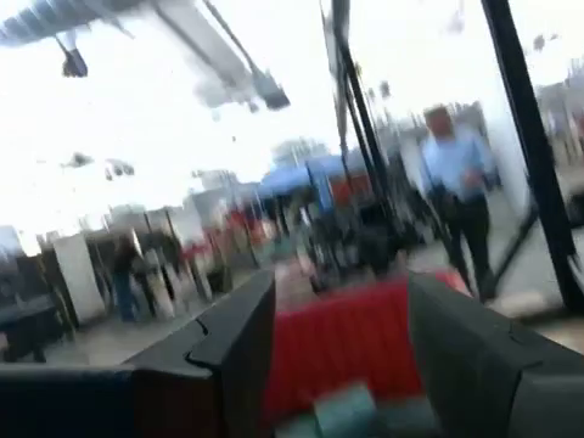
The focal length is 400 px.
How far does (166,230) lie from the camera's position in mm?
5149

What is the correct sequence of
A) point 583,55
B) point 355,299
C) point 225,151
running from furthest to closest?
point 225,151 → point 583,55 → point 355,299

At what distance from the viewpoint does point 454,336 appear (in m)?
0.07

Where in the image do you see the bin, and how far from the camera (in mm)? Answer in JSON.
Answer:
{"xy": [338, 341], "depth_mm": 670}

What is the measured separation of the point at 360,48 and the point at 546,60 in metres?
1.69

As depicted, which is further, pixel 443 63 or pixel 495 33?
pixel 443 63

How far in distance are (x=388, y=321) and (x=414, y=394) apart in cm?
12.4

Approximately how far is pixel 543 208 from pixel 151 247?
5018 mm

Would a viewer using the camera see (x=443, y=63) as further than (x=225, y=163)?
No

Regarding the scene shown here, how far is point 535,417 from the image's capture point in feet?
0.17

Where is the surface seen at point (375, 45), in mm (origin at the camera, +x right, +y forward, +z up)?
(834, 3892, 1727)

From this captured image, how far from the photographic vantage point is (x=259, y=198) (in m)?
4.91

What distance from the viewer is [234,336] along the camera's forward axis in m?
0.07

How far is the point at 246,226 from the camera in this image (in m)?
4.96

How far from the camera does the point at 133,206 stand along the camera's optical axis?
5119 millimetres

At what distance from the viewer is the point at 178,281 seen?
5.19 metres

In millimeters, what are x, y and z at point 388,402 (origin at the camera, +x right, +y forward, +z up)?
(153, 608, -289)

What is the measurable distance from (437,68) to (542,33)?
903 millimetres
